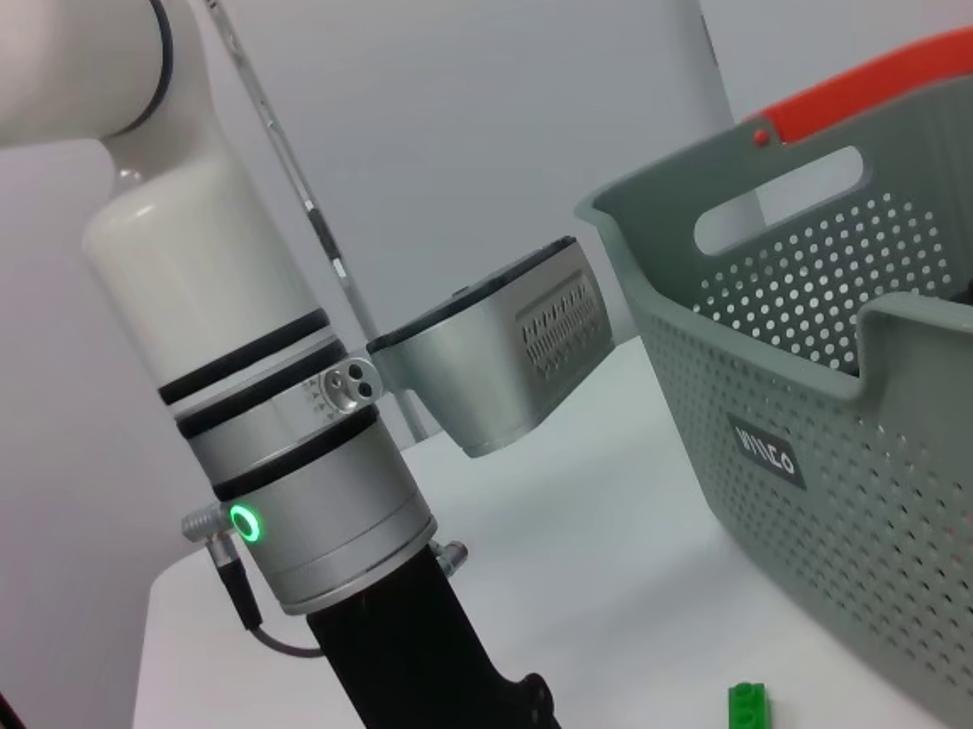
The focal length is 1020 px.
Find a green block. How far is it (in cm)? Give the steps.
Pixel: (746, 712)
Opposite edges: (729, 710), (772, 710)
Span in the image = 772 - 729 = 43 px
Physical span ≈ 1.7 cm
Depth = focal length × physical span / span in the image = 1020 × 1.7 / 43 = 40.3 cm
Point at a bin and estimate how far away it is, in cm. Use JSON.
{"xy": [882, 416], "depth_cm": 32.1}
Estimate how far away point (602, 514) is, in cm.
62.8
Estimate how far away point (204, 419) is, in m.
0.339
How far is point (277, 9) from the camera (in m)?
0.730
